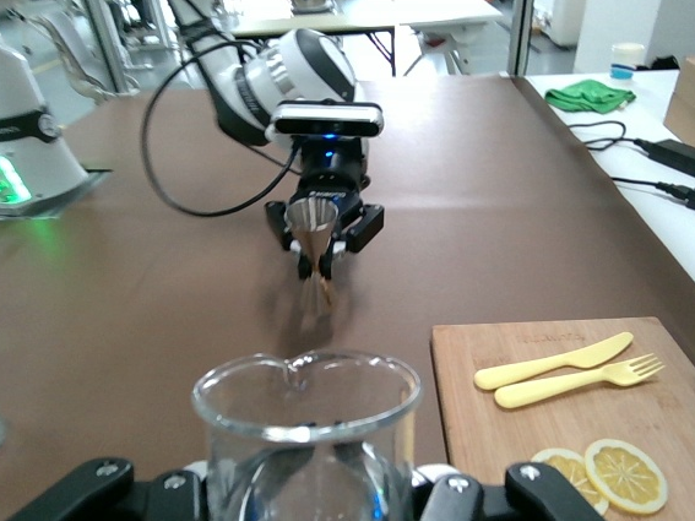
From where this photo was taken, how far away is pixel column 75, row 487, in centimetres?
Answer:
10.7
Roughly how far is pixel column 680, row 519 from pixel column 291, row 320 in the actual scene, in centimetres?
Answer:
39.6
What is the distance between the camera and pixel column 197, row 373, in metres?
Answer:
0.495
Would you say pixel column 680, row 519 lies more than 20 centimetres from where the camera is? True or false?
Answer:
true
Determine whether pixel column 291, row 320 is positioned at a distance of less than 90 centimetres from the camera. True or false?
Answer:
true
